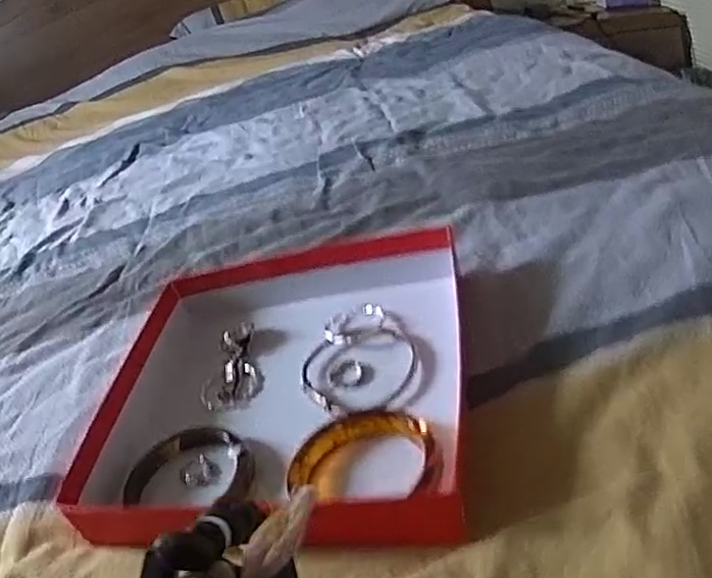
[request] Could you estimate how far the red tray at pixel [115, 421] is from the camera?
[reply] 346 mm
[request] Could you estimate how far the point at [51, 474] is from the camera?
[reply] 348 mm
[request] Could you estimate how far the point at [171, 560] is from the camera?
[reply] 101 mm
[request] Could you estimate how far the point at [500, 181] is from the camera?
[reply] 528 mm
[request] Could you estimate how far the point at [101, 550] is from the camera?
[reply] 288 mm
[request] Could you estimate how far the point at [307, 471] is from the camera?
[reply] 303 mm
